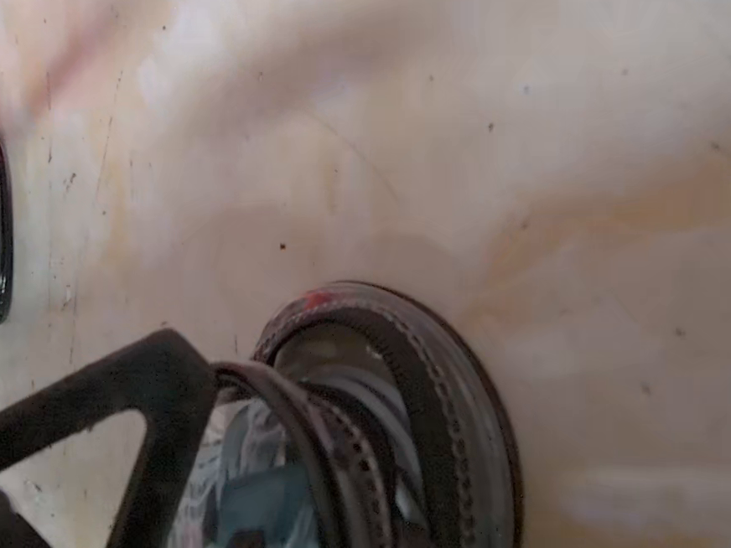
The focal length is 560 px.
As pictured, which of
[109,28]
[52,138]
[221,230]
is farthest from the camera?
[52,138]

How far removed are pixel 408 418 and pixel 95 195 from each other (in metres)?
0.17

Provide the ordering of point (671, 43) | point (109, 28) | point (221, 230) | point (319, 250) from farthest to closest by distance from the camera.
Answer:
point (109, 28), point (221, 230), point (319, 250), point (671, 43)

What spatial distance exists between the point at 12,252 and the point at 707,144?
30.5 centimetres

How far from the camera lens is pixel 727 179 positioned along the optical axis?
8.3 centimetres

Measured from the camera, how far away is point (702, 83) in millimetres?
83

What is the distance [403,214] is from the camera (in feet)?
0.39

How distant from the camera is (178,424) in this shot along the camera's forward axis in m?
0.11

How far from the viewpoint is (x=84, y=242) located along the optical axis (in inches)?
8.77

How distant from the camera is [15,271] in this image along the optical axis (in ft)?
0.93

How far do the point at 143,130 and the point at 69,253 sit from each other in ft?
0.27

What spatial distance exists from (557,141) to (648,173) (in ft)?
0.05

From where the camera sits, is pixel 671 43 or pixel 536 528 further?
pixel 536 528

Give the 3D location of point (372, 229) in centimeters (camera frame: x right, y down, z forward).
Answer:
(0.1, -0.9, 12.4)

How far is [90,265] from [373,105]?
15.4 cm

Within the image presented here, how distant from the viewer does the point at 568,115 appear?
0.312 feet

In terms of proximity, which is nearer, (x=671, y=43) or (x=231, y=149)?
(x=671, y=43)

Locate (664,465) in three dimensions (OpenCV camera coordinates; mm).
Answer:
(46, 28, 92)

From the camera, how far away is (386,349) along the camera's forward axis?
107mm

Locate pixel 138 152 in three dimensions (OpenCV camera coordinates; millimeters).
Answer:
(-78, -39, 187)

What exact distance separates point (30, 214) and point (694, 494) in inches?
11.02

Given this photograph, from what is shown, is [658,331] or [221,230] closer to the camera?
[658,331]

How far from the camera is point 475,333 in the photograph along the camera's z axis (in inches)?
4.37
